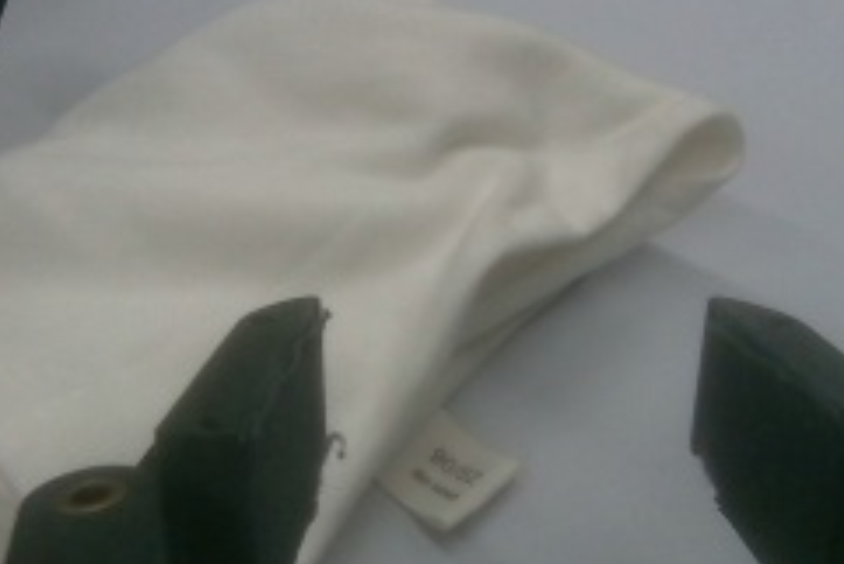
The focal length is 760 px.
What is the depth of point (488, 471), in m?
0.162
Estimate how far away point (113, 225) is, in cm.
16.4
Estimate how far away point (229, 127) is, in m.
0.184
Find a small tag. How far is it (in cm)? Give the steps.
Pixel: (453, 471)
Endpoints: (414, 441), (481, 508)
Apparent size = √((481 − 414)² + (508 − 441)²) = 95 px
Real size ≈ 2.1 cm
Depth = focal length × real size / apparent size = 760 × 2.1 / 95 = 16.8 cm
